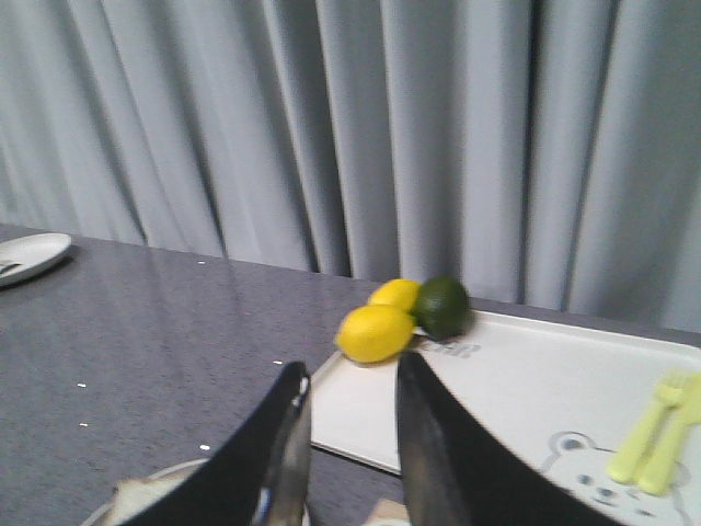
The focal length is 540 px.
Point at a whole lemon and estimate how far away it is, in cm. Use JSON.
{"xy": [376, 331], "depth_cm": 59.7}
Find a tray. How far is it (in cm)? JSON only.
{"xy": [561, 391], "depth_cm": 54.1}
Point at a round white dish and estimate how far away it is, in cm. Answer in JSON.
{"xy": [37, 252], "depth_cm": 110.6}
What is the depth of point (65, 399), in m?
0.666
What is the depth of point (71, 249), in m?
1.164
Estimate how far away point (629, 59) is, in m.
0.525
